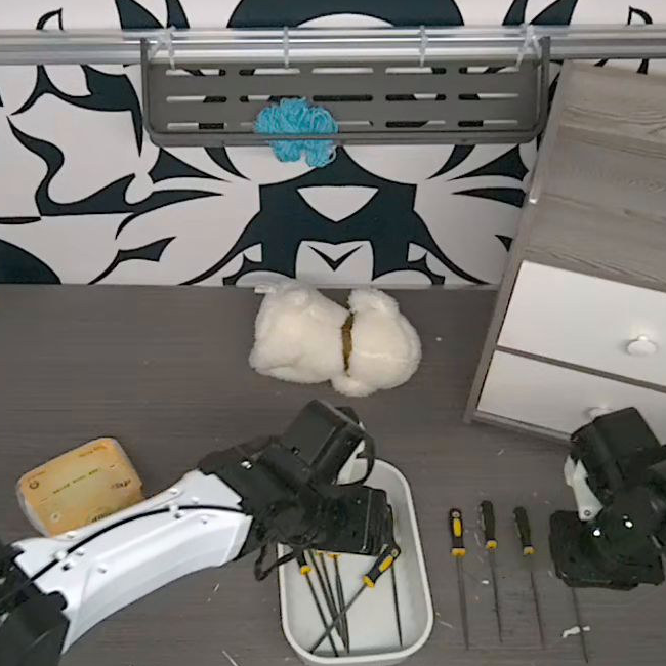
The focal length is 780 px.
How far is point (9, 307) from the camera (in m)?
1.218
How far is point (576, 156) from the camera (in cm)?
94.3
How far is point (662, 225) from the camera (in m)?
0.859
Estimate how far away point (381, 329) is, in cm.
105.7
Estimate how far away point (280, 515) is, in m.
0.615
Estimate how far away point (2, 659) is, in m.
0.483
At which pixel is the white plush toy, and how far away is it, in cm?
(364, 345), 105.0 cm
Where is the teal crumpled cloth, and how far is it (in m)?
(294, 128), 0.925 m
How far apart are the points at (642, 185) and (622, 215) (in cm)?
6.3
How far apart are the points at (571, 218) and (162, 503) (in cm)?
57.2
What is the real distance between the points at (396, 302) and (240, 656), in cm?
50.0
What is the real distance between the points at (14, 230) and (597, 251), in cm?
83.1
